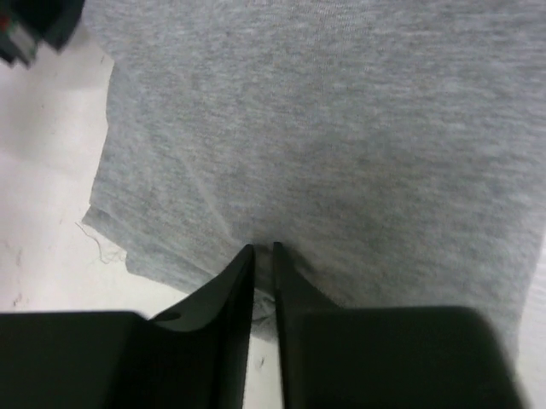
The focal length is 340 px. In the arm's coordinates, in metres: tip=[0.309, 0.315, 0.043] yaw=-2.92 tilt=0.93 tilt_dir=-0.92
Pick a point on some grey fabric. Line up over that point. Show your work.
Grey fabric: at (364, 134)
Going straight down, the gripper lands at: (264, 250)
Offset right in the picture ≈ 0.045 m
Offset up in the picture ≈ 0.047 m
Picture right, in the arm's axes = (cos(yaw), sin(yaw)) = (cos(-2.92), sin(-2.92)) = (-0.976, -0.220)
Picture up, in the arm's axes = (-sin(yaw), cos(yaw)) = (0.220, -0.976)
Move = offset right × picture right + offset up × picture up = 0.045 × (-0.976, -0.220) + 0.047 × (0.220, -0.976) = (-0.034, -0.056) m
Target = tip + move = (0.309, 0.315) + (-0.034, -0.056) = (0.275, 0.259) m
Distance to move = √((-0.034)² + (-0.056)²) = 0.066 m
Already lined up (within 0.02 m)? 0.066 ≥ 0.02, so no
